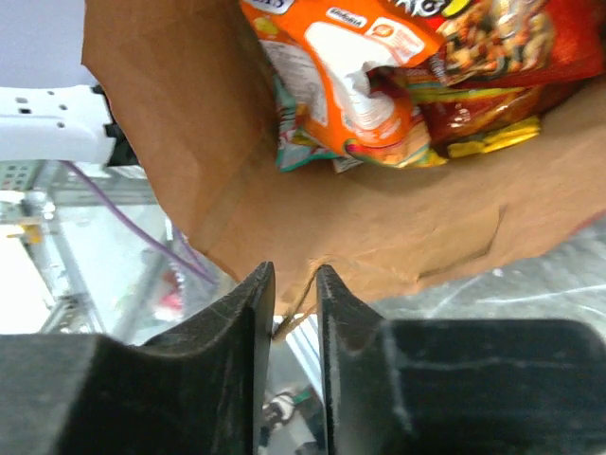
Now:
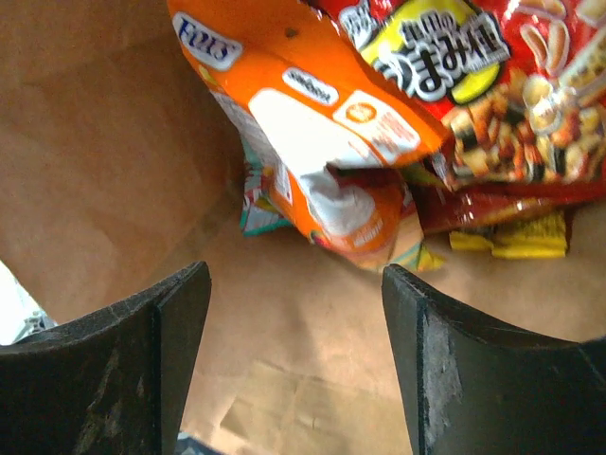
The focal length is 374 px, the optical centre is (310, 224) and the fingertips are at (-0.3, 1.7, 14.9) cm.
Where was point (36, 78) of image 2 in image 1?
[145, 31]
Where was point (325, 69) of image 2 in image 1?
[355, 5]
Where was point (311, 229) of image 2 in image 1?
[344, 140]
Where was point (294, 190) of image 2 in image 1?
[330, 107]
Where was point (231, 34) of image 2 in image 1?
out of view
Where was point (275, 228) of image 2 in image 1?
[306, 162]
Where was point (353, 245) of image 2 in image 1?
[380, 137]
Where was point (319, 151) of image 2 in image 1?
[357, 56]
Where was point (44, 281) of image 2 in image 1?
[160, 183]
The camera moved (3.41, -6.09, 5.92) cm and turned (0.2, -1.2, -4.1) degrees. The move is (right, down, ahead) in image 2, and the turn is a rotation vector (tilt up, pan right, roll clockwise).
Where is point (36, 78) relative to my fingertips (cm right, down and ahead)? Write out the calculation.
Match in image 1: (145, 31)
Lens distortion: small
With the camera's turn undone = (145, 31) rotated by (-0.2, 1.2, 4.1) degrees = (169, 23)
Shift in x = 169 - 36 = 133 px
Pixels from centre = 169 - 310 = -141 px
Depth = (focal length * move right - pixels from centre * move ahead) / shift = (374 * 3.41 - (-141) * 5.92) / 133 = (1275.34 - (-834.72)) / 133 = 2110.06 / 133 = 15.9 cm
Right of the camera ≈ -11.8 cm
Down from the camera ≈ -6.3 cm
Offset = (right, down, depth) - fingertips = (-11.8, -6.3, 15.9) - (-0.3, 1.7, 14.9) = (-11.5, -8.0, 1.0) cm
Between the fingers? no
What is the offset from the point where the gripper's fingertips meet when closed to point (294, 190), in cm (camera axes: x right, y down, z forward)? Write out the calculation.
Match in image 1: (330, 107)
Lens distortion: small
With the camera's turn undone = (330, 107) rotated by (-0.2, 1.2, 4.1) degrees = (346, 110)
Shift in y = 110 - 190 = -80 px
Pixels from centre = 110 - 224 = -114 px
Depth = (focal length * move down - pixels from centre * move ahead) / shift = (374 * (-6.09) - (-114) * 5.92) / (-80) = (-2277.66 - (-674.88)) / (-80) = -1602.78 / (-80) = 20.0 cm
Right of the camera = (x - centre x) * depth / focal length = (294 - 310) * 20.0 / 374 = -0.9 cm
Down from the camera = (y - centre y) * depth / focal length = (190 - 224) * 20.0 / 374 = -1.8 cm
Offset = (right, down, depth) - fingertips = (-0.9, -1.8, 20.0) - (-0.3, 1.7, 14.9) = (-0.6, -3.5, 5.1) cm
Between the fingers? no
